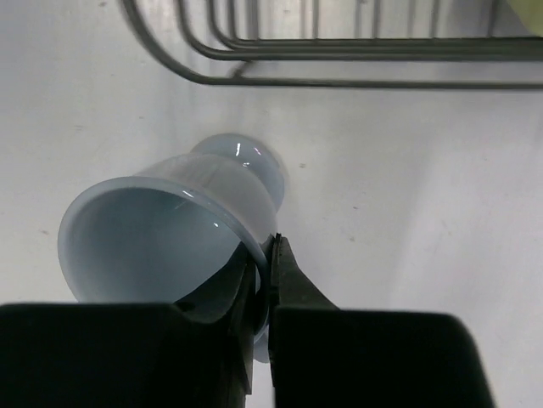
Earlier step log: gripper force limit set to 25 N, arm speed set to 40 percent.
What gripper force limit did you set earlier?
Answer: 25 N
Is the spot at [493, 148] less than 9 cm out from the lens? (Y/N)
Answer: N.
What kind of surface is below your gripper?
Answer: A white, slightly marked surface
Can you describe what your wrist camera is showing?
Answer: Black gripper fingers are at the rim of a pale blue-grey cup tipped over a white surface, with part of a metal wire rack at the top.
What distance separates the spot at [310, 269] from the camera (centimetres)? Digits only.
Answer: 24.2
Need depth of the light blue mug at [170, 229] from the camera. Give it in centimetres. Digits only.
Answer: 17.0
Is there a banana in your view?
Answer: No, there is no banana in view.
